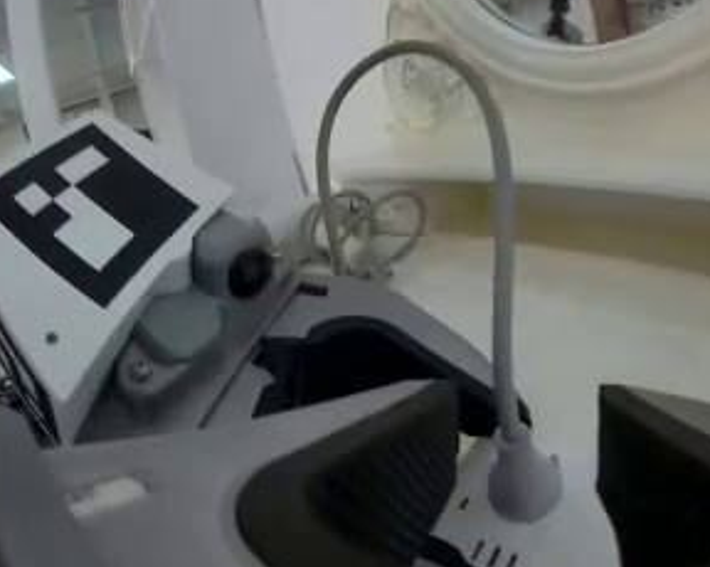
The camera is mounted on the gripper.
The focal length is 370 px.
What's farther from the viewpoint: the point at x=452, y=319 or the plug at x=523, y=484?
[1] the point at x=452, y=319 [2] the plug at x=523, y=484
[1]
